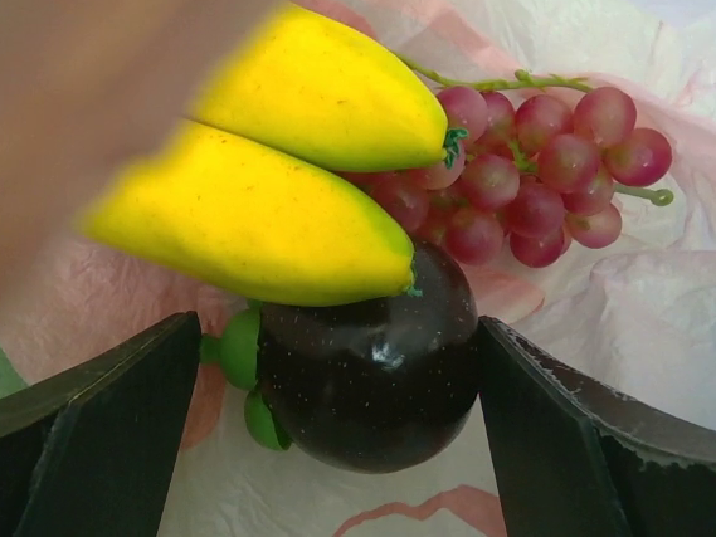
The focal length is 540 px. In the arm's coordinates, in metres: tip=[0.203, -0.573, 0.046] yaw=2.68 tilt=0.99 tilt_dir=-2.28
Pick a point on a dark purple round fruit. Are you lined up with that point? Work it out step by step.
Dark purple round fruit: at (370, 374)
Spot straight below the gripper: (335, 328)
Error right in the image ≈ -0.003 m
Error up in the image ≈ -0.007 m
Image right, in the arm's axes = (cos(yaw), sin(yaw)) = (cos(2.68), sin(2.68)) = (-0.895, 0.445)
Image up, in the arm's axes = (-sin(yaw), cos(yaw)) = (-0.445, -0.895)
Move = error right × image right + error up × image up = -0.003 × (-0.895, 0.445) + (-0.007) × (-0.445, -0.895) = (0.006, 0.005) m
Target = tip + move = (0.203, -0.573) + (0.006, 0.005) = (0.209, -0.568) m
Distance to move = √(0.006² + 0.005²) = 0.008 m
Lined up (within 0.02 m)? 0.008 < 0.02, so yes
